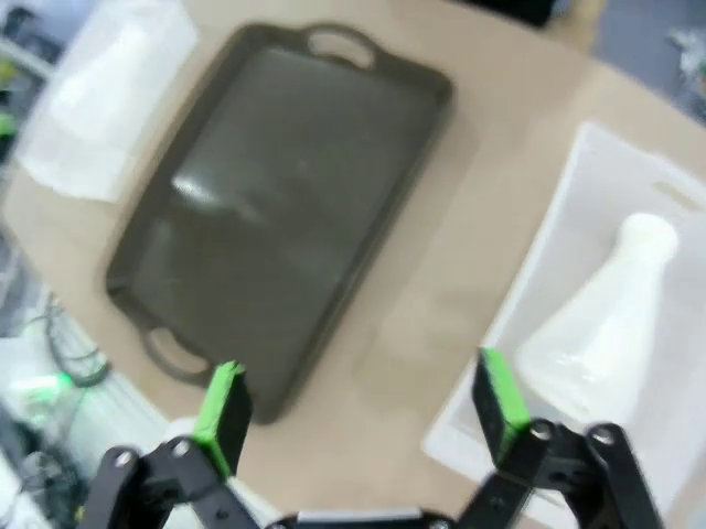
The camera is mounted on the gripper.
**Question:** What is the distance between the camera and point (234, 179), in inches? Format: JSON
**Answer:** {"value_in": 16.5}

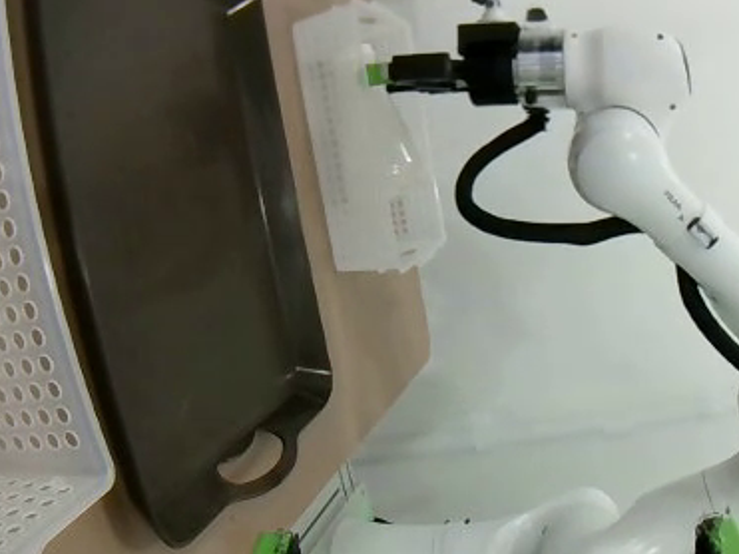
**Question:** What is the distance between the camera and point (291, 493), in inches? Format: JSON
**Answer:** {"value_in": 23.8}

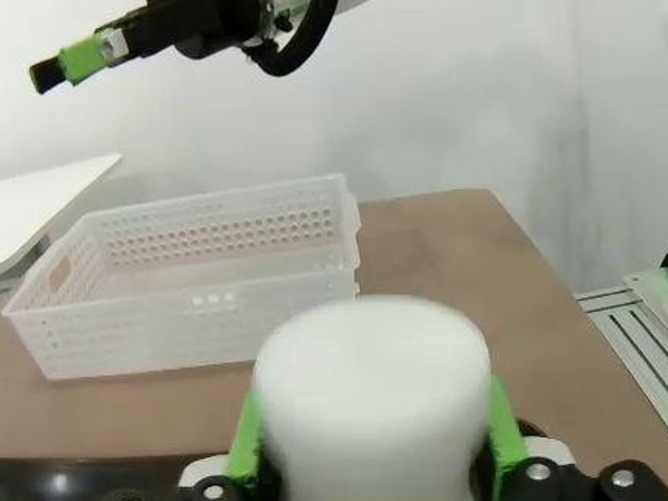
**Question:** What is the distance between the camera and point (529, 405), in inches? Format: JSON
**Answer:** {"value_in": 13.0}

